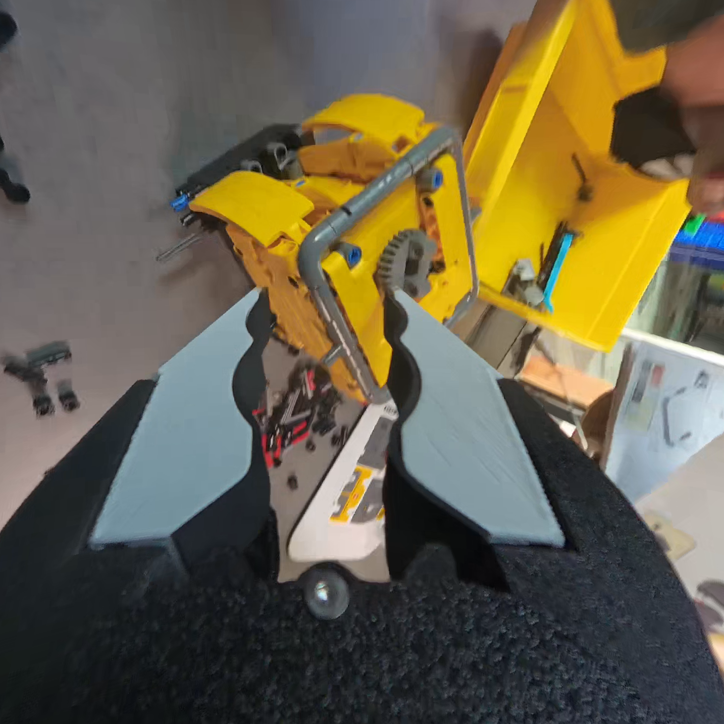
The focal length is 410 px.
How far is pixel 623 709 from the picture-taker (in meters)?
0.048

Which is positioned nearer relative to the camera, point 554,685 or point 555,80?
point 554,685

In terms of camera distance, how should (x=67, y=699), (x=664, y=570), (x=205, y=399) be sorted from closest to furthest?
(x=67, y=699)
(x=664, y=570)
(x=205, y=399)

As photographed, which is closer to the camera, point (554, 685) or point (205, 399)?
point (554, 685)

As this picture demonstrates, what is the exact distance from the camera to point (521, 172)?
38.7 centimetres

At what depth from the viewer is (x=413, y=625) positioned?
5.2cm

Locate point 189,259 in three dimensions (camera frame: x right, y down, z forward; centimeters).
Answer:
(-9.1, -5.4, 20.1)

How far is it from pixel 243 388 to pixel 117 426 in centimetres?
2.7

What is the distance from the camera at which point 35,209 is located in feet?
0.485

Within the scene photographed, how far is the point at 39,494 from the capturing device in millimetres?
65

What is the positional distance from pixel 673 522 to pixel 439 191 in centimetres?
21.5

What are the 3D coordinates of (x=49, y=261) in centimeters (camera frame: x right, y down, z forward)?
(-13.2, -4.3, 15.8)

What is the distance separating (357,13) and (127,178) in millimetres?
158

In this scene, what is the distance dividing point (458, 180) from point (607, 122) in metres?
0.334

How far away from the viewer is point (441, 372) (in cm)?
9.7

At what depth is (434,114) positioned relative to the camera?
285mm

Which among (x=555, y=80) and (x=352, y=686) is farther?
(x=555, y=80)

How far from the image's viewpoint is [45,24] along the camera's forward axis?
0.420 ft

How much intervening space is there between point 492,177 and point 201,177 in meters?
0.193

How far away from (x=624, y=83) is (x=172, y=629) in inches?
17.42

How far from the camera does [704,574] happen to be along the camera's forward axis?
23.5 centimetres

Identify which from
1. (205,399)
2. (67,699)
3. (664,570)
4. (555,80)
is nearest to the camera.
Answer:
(67,699)

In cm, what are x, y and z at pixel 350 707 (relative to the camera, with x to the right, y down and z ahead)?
(-0.2, 3.6, 4.6)
